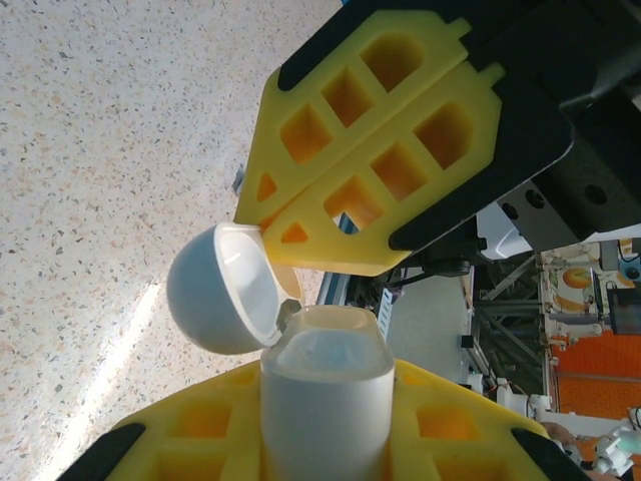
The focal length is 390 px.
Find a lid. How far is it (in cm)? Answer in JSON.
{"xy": [232, 300], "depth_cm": 6.1}
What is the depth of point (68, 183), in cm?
21.3
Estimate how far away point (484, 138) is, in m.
0.074
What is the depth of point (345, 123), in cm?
9.1
